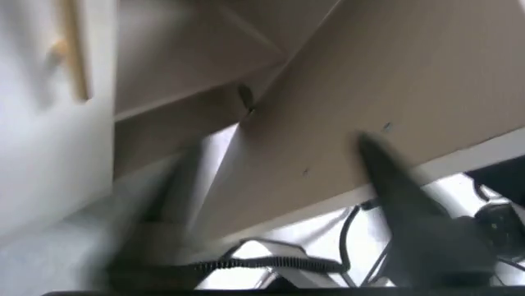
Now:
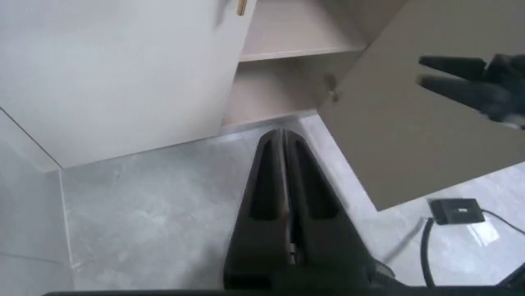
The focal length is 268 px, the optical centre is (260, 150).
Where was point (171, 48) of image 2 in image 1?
out of view
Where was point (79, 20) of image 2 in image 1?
out of view
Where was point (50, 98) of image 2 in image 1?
out of view
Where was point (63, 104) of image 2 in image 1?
out of view
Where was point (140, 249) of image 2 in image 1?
out of view
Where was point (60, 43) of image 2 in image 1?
out of view
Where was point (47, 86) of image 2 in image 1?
out of view
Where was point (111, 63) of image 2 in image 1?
out of view
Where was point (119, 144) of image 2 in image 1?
out of view
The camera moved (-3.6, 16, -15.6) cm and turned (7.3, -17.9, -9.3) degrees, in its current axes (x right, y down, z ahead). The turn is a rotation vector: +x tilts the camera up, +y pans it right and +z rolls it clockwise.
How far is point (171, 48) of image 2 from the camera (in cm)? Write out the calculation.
Match in image 1: out of view, so can't triangulate
Depth: about 40.7 cm
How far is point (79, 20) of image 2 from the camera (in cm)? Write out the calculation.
Match in image 1: out of view, so can't triangulate
Depth: about 30.9 cm
